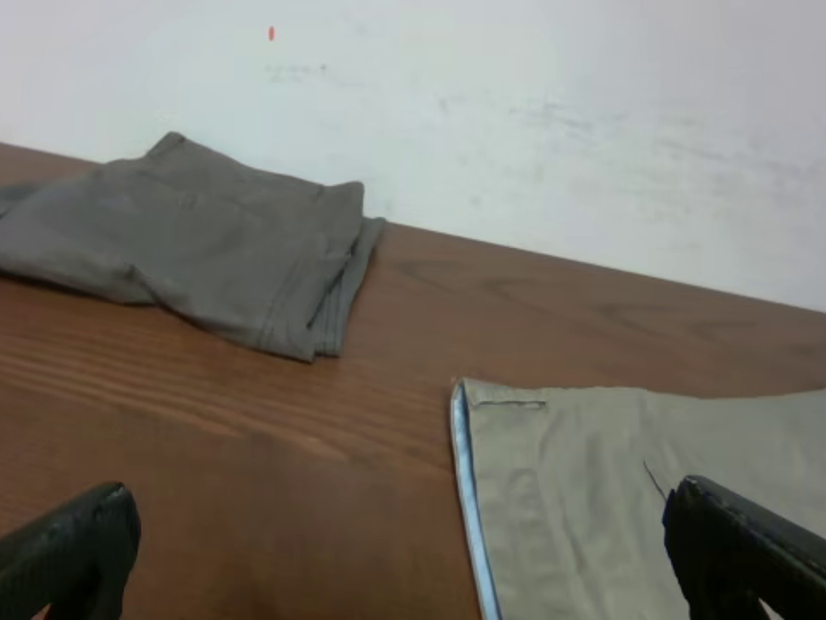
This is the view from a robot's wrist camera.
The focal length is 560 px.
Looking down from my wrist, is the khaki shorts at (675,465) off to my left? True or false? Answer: False.
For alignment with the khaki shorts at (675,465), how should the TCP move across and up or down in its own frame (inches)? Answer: 6.9 in right, 6.9 in down.
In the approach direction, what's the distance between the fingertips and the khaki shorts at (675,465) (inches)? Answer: 8.2 in.
